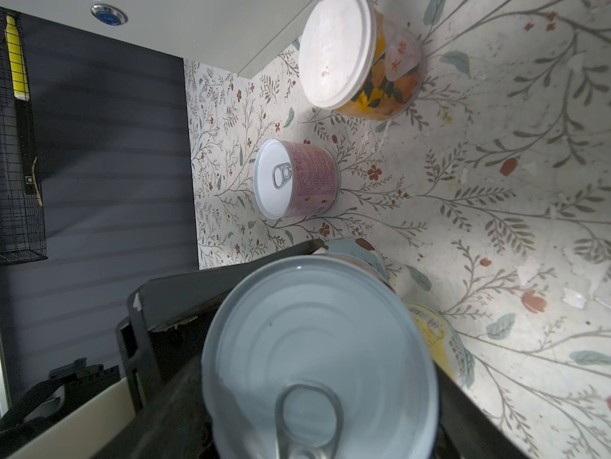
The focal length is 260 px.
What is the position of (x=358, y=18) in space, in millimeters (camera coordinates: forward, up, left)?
(147, 115, -31)

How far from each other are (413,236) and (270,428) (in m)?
0.172

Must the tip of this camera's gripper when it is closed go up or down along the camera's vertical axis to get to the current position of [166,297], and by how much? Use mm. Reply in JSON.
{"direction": "up", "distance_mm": 21}

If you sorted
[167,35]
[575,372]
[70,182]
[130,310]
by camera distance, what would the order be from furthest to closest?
[70,182] > [167,35] > [575,372] > [130,310]

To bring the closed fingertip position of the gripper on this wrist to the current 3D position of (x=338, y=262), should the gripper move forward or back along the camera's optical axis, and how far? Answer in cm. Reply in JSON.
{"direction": "back", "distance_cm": 1.8}

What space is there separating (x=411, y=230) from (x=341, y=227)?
0.080 m

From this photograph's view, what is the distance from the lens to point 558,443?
0.502 feet

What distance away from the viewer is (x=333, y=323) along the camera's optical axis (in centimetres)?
7.8

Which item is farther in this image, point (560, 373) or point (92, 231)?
point (92, 231)

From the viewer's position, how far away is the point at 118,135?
1.987ft

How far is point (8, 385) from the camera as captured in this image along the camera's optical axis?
20.82 inches

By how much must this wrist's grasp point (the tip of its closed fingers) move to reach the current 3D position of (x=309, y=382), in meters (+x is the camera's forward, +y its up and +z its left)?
(-0.015, 0.004, 0.001)

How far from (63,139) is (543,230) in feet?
2.551

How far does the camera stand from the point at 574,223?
0.137m

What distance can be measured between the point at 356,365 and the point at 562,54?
0.612 ft

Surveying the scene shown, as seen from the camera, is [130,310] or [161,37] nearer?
[130,310]

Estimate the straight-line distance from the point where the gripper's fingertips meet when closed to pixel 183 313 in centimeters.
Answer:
6.2

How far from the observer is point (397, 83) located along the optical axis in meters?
0.181

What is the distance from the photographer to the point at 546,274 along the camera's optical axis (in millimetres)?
149

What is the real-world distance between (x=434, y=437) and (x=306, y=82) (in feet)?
0.646

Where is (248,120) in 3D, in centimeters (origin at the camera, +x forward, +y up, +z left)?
(41.0, 16.2, 9.1)

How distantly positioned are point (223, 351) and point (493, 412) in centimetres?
20.3

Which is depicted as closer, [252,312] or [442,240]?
[252,312]

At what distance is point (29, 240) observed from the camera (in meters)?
0.464

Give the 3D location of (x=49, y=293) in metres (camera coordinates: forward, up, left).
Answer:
(0.555, -0.124, 0.531)

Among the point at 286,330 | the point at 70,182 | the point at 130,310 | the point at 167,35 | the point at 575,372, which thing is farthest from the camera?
the point at 70,182

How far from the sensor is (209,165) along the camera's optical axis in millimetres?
561
